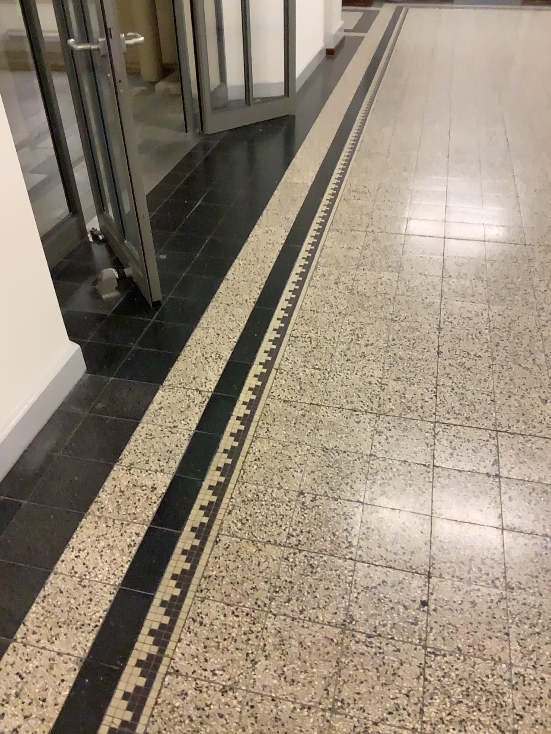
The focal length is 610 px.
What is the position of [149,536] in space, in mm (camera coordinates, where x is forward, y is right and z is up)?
(1768, -363, -514)

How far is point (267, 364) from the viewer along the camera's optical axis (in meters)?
2.39

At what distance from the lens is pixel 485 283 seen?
282 centimetres

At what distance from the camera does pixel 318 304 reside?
2711 millimetres

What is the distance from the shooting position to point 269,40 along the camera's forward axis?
177 inches

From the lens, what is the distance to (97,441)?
6.77 feet

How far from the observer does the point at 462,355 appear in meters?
2.41

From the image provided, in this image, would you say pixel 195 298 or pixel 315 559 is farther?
pixel 195 298

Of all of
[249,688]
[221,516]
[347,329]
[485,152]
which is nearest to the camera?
[249,688]

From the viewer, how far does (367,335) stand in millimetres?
2521

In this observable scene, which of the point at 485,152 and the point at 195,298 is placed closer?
the point at 195,298

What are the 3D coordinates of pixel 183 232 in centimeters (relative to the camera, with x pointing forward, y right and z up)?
(326, -48, 68)

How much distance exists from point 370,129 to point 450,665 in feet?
13.1

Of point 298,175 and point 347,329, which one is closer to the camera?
point 347,329

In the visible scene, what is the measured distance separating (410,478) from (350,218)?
1861mm

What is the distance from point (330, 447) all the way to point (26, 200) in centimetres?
127

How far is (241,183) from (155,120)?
1466mm

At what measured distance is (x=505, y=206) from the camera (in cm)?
347

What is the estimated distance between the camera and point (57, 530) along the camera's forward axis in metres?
1.78

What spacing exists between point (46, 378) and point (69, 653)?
94cm

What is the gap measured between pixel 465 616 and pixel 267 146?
3579 mm

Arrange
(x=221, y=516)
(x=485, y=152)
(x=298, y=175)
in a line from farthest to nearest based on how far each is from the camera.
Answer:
(x=485, y=152)
(x=298, y=175)
(x=221, y=516)

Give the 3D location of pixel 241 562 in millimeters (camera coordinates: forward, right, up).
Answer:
(1701, -93, -567)
